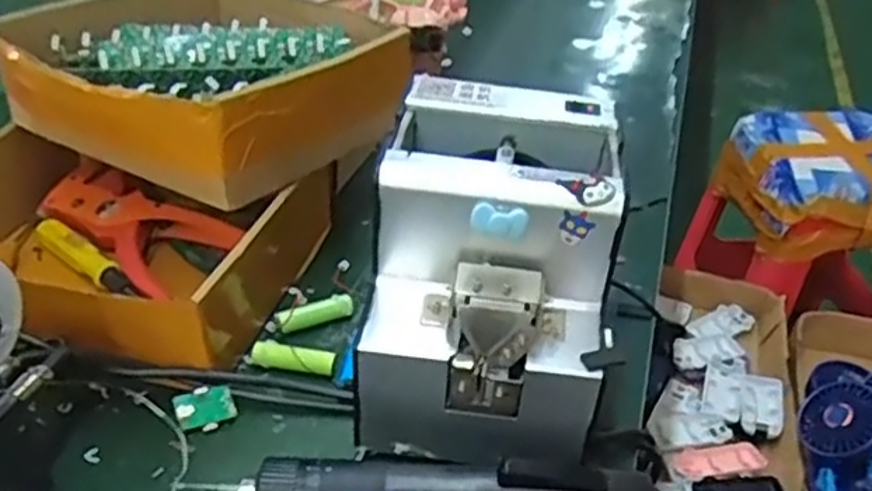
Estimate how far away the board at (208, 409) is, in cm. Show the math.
Edges: (175, 418), (233, 399)
True span ≈ 3.5 cm
Span in pixels = √((233 - 175)² + (418 - 399)²) = 61 px
Focal length ≈ 810 px
Depth = focal length × true span / span in pixels = 810 × 3.5 / 61 = 46.5 cm
